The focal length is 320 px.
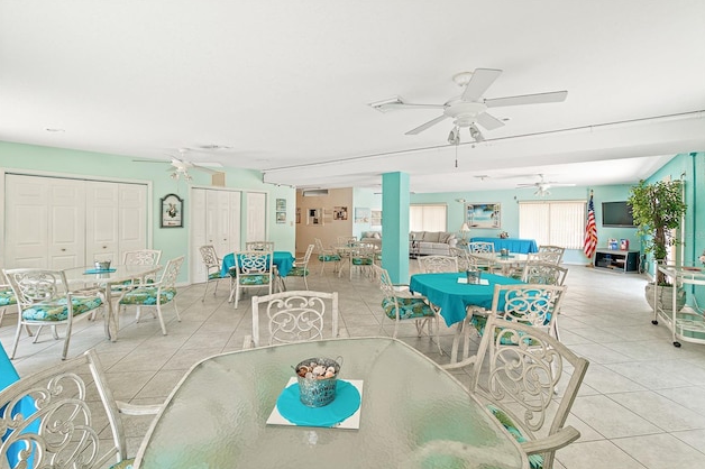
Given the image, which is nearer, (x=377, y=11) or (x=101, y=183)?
(x=377, y=11)

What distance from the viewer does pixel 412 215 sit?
1295 cm

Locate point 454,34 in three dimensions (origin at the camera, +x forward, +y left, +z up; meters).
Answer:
(2.04, -0.64, 1.27)

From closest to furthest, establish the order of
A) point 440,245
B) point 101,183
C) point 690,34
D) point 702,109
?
point 690,34 < point 702,109 < point 101,183 < point 440,245

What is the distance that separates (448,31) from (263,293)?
5.06 meters

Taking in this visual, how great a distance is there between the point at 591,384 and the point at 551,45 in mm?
2594

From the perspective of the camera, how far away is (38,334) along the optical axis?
3579 millimetres

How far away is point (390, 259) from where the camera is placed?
20.3 feet

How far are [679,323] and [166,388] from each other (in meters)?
5.00

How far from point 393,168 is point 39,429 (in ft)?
18.0

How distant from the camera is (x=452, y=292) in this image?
281cm

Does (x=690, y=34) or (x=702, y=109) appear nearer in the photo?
(x=690, y=34)

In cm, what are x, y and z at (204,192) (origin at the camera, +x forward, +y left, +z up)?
(684, 312, 89)

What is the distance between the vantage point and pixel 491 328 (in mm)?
1569

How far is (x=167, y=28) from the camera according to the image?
201 cm

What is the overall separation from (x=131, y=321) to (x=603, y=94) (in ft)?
19.2

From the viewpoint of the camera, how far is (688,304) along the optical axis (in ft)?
15.5

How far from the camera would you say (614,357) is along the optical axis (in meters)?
3.16

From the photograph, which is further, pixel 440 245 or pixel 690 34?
pixel 440 245

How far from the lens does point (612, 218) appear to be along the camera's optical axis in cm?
918

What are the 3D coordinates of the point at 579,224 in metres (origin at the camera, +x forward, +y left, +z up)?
(9.89, -6.94, 0.29)

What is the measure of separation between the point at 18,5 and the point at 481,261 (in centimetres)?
623

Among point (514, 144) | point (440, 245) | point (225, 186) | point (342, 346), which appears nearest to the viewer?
point (342, 346)
